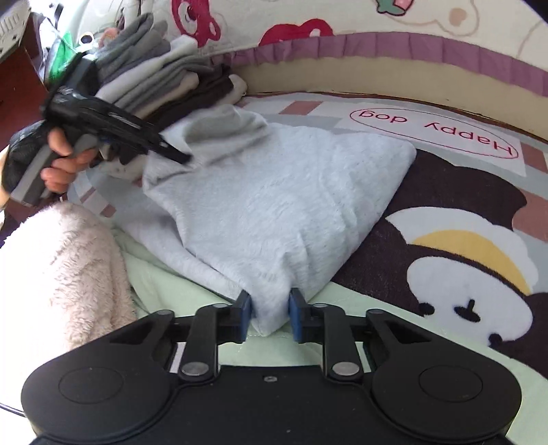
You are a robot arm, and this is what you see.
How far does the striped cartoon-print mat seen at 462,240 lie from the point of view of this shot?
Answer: 17.3 cm
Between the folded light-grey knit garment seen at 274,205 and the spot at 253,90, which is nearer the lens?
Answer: the folded light-grey knit garment seen at 274,205
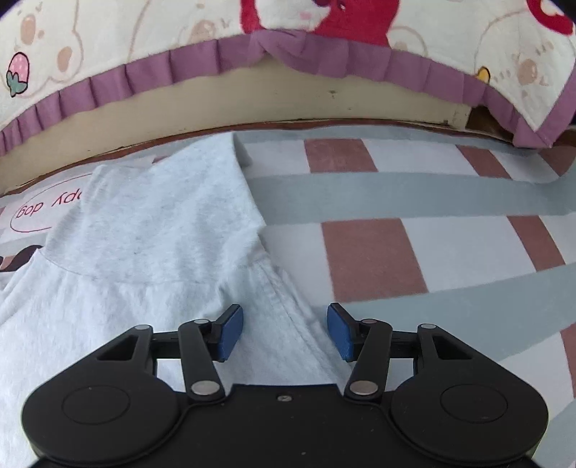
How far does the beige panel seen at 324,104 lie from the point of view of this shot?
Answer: 30.2 cm
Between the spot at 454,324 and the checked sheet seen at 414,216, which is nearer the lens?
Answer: the spot at 454,324
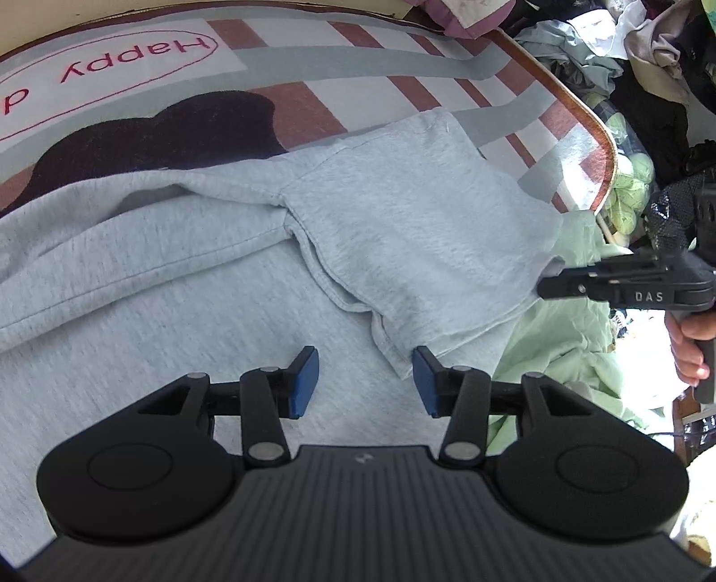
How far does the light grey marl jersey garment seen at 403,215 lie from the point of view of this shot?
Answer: 24.2 cm
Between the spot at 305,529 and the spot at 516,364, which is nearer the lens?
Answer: the spot at 305,529
